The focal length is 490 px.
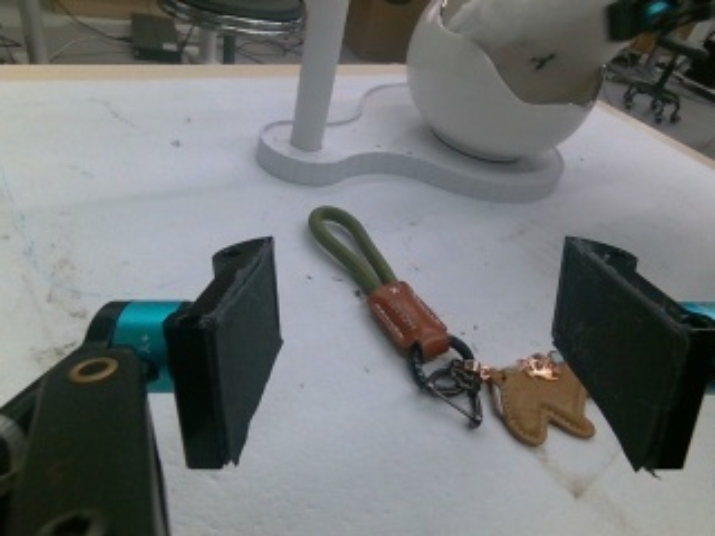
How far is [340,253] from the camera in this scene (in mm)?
240

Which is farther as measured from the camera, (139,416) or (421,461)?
(421,461)

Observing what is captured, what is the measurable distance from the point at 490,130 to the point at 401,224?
0.306ft

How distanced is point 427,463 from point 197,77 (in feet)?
1.106

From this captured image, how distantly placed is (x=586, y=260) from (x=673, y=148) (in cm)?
55.8

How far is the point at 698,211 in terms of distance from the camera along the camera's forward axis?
408 millimetres

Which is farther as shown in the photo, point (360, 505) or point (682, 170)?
point (682, 170)

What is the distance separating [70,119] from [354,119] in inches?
7.08

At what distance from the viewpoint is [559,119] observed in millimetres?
306

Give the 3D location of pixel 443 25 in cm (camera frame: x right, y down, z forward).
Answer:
(5.7, -16.0, 31.6)

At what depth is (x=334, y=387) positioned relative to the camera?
0.188 meters

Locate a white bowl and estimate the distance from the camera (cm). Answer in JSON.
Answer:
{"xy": [494, 123], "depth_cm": 30.8}

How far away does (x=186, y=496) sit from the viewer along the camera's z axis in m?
0.146

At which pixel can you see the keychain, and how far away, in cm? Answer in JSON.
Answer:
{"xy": [410, 324], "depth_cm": 20.5}

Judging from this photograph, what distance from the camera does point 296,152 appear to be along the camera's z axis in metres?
0.294

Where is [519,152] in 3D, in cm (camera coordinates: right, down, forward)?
(11.3, -8.0, 33.2)

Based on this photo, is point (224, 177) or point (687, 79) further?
point (687, 79)

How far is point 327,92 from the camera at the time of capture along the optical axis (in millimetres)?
282

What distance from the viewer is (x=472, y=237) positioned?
29.1cm
